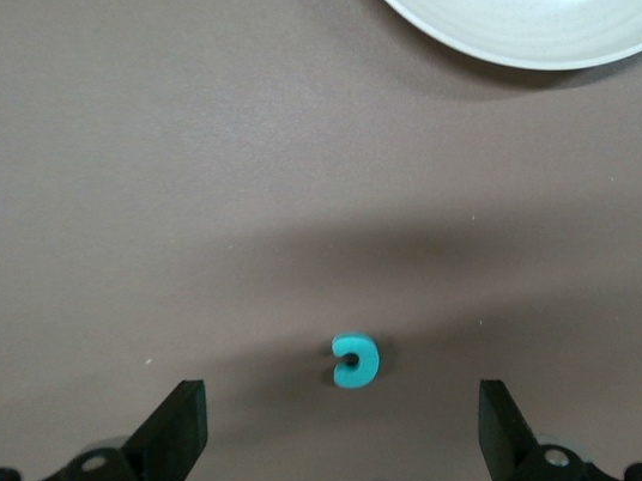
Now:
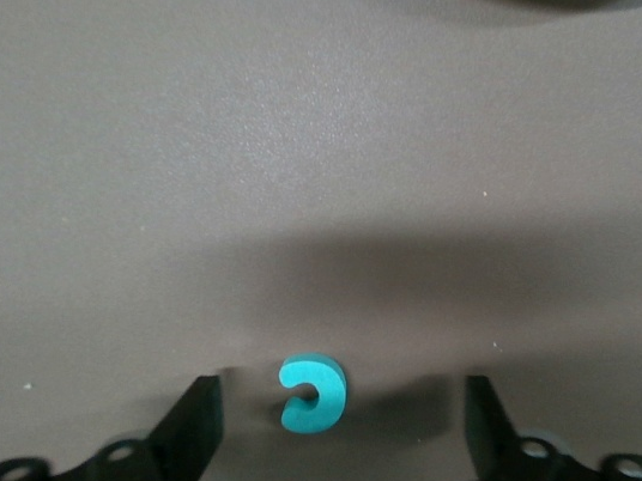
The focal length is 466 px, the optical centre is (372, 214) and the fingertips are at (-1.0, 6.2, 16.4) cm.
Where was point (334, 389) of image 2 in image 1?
[371, 356]
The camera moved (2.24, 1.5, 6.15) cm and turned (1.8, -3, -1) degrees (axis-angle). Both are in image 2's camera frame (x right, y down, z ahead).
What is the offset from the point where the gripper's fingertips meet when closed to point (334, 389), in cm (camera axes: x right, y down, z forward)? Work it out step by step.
In image 1: (371, 356)
Lens distortion: small
With the camera's turn undone = (371, 356) rotated by (-1.8, 3, 1) degrees = (393, 373)
Disparity in x = 393 - 334 = 59 px
Pixels from centre = 393 - 372 = 21 px
Depth = (focal length × move right - pixels from centre × move ahead) / disparity = (466 × 2.24 - 21 × 6.15) / 59 = (1043.84 - 129.15) / 59 = 914.69 / 59 = 15.5 cm
Right of the camera = (x - centre x) × depth / focal length = (334 - 372) × 15.5 / 466 = -1.3 cm
Down from the camera = (y - centre y) × depth / focal length = (389 - 214) × 15.5 / 466 = 5.8 cm
Offset = (right, down, depth) - fingertips = (-1.3, 5.8, 15.5) - (-1.0, 6.2, 16.4) = (-0.3, -0.4, -0.9) cm
Between the fingers? yes
